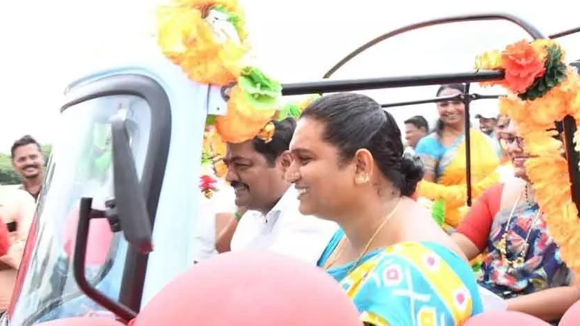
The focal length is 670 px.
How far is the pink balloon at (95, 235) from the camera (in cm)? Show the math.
Opposite edges: (106, 219), (86, 268)
Real size: about 11.5 cm
Size in the image = sqrt((106 - 86)^2 + (268 - 219)^2) = 53 px
Depth = focal length * real size / size in the image = 670 * 11.5 / 53 = 145.4 cm
